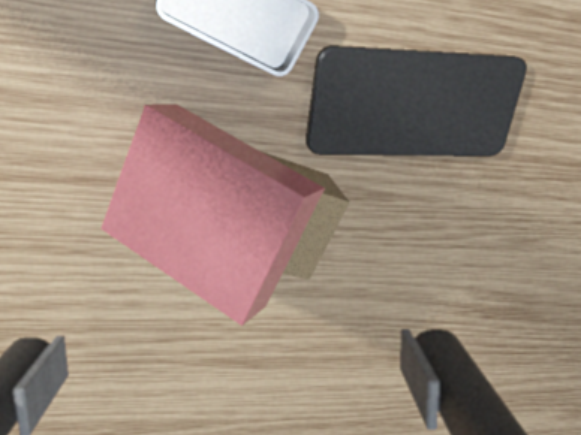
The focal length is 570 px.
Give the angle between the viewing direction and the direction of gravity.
32°
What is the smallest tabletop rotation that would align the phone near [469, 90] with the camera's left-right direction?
7°
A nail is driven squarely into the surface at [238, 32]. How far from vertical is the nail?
0°
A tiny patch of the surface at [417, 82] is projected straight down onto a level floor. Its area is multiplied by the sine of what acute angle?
90°
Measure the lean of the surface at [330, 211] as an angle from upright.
90°
